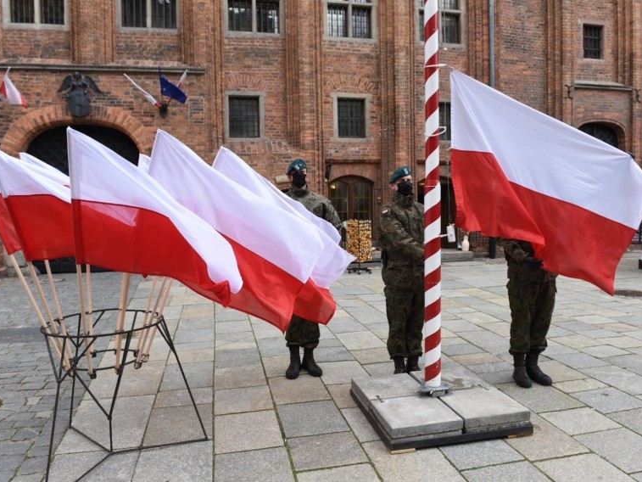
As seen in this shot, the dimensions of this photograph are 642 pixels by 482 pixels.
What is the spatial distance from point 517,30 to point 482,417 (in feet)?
54.0

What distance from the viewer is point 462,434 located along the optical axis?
3.64m

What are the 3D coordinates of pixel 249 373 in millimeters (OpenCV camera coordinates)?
(-752, 1403, 5344)

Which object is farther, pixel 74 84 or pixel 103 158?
pixel 74 84

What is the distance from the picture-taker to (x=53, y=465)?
349cm

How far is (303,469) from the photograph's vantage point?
3.33 meters

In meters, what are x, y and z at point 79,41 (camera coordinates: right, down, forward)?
(-6.57, -5.43, 13.82)

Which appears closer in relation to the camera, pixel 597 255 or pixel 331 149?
pixel 597 255

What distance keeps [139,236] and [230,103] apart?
12.5 metres

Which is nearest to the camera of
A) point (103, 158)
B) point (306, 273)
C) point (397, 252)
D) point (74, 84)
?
point (103, 158)

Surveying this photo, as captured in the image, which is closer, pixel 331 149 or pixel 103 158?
pixel 103 158

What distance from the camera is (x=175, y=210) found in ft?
11.0

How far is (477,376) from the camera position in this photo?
15.0 feet

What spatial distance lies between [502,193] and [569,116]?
1514cm

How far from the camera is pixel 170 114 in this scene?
14.1m

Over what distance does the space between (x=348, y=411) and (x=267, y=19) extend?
13.9 meters

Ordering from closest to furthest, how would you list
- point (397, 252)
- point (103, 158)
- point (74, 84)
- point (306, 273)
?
point (103, 158) → point (306, 273) → point (397, 252) → point (74, 84)

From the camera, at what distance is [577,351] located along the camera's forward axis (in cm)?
588

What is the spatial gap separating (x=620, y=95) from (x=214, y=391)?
18635 mm

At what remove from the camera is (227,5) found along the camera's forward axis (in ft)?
49.6

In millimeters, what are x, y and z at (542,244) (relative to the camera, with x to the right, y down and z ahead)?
(1811, 31, 4099)

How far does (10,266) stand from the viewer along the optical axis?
1370 cm

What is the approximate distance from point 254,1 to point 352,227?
762 cm
